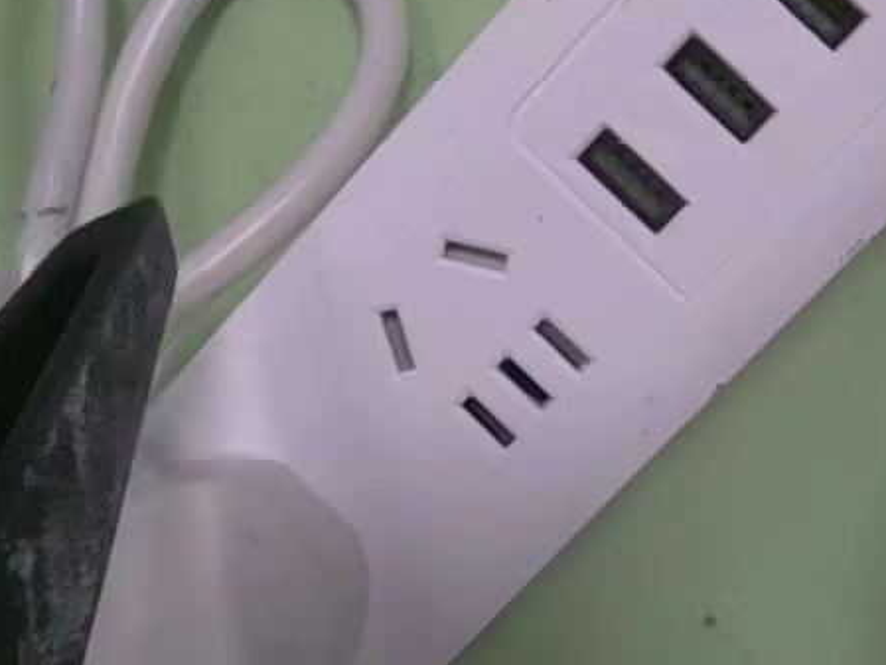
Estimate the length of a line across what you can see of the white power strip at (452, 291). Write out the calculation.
Real size ≈ 4.8 cm
Endpoints: (346, 185), (634, 472)
Size in pixels = sqrt((634 - 346)^2 + (472 - 185)^2) = 407 px
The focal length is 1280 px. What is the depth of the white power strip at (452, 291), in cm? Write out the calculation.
Depth = focal length * real size / size in pixels = 1280 * 4.8 / 407 = 15.1 cm
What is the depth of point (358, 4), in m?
0.17
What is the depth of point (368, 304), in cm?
15.1
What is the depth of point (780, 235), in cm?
14.3
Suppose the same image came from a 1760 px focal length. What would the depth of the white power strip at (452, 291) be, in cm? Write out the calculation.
Depth = focal length * real size / size in pixels = 1760 * 4.8 / 407 = 20.8 cm
